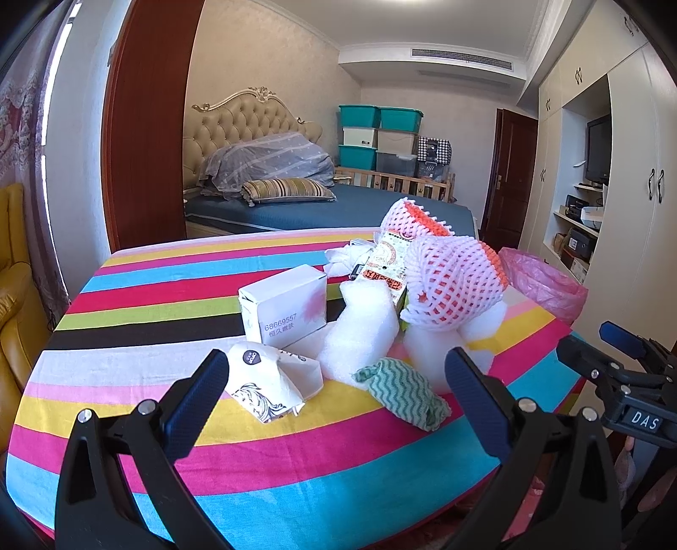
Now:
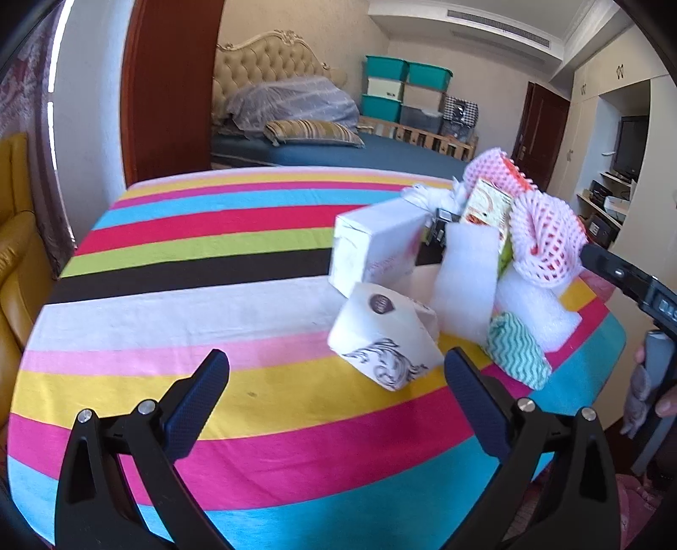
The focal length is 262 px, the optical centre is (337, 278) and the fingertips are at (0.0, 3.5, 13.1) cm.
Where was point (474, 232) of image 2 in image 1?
[364, 287]
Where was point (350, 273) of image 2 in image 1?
[253, 333]
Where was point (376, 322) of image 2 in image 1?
[247, 371]
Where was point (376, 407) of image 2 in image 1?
[260, 436]
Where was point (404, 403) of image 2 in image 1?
[284, 436]
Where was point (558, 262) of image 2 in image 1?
[443, 305]
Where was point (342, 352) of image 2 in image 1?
[231, 393]
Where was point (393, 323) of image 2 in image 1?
[258, 371]
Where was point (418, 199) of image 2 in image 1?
[342, 258]
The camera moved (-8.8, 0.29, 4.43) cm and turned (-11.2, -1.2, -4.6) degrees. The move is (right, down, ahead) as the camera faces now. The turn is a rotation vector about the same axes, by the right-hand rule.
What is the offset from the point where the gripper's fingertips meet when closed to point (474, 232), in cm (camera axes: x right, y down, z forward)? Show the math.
Same point in image 1: (364, 287)
Lens distortion: too large to triangulate
Depth ~ 20.6 cm
Right of the camera ~ 12.1 cm
Down from the camera ~ -4.1 cm
From the fingertips = (right, down, depth) - fingertips = (12.1, -4.1, 20.6) - (0.0, 3.5, 13.1) = (12.1, -7.6, 7.5) cm
Would closing now pinch that exact spot? no
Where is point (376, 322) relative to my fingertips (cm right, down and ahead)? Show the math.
Same point in image 1: (247, 371)
Lens distortion: too large to triangulate
Depth ~ 14.0 cm
Right of the camera = (x - centre x) * depth / focal length = (376 - 337) * 14.0 / 262 = 2.1 cm
Down from the camera = (y - centre y) * depth / focal length = (322 - 278) * 14.0 / 262 = 2.4 cm
From the fingertips = (right, down, depth) - fingertips = (2.1, 2.4, 14.0) - (0.0, 3.5, 13.1) = (2.1, -1.1, 0.9) cm
Would closing now pinch that exact spot? maybe
